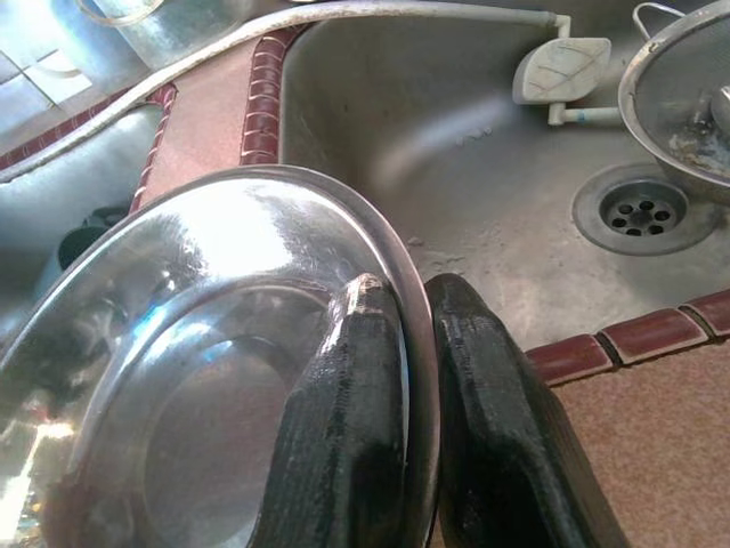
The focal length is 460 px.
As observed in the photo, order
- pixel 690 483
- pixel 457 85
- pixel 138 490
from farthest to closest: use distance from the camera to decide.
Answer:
pixel 457 85
pixel 138 490
pixel 690 483

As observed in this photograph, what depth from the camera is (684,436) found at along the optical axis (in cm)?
10.0

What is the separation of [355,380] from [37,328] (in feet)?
0.48

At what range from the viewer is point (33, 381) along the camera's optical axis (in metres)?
0.16

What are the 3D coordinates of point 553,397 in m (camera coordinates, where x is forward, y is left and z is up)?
(0.066, -0.027, -0.019)

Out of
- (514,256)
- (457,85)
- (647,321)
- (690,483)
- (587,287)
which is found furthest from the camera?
(457,85)

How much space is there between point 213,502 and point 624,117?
29.6 centimetres

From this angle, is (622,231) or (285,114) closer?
(285,114)

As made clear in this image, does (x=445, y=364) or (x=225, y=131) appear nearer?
(x=445, y=364)

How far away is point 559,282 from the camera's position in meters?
0.31

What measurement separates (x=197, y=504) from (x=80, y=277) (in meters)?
0.09

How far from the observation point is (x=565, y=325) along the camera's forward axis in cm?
29.3

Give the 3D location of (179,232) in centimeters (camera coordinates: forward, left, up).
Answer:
(16.1, 6.6, 1.2)

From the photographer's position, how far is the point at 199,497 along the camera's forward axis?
13.6cm

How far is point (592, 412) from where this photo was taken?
0.357 ft

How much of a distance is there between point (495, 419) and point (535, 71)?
1.224 ft

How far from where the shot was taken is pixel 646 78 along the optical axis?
0.979 feet

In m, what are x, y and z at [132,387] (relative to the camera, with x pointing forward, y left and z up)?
(0.168, 0.086, -0.044)

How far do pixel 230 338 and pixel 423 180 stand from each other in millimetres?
285

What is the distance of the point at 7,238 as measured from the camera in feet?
1.50

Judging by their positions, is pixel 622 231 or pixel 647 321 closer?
pixel 647 321

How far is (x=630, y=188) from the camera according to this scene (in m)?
0.33

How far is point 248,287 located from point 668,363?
12.9 cm
